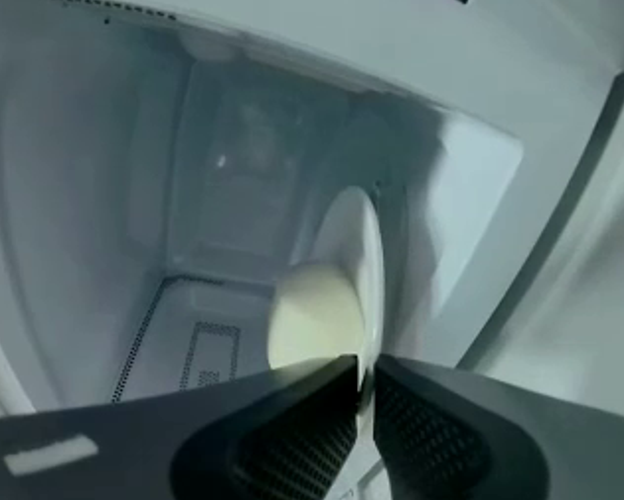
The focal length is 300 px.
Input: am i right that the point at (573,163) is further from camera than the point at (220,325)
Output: nope
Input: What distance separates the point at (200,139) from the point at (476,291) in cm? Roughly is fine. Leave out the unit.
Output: 33
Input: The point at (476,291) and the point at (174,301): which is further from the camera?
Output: point at (174,301)
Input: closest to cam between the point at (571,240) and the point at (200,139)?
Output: point at (571,240)
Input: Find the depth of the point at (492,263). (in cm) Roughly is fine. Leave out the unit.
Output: 10
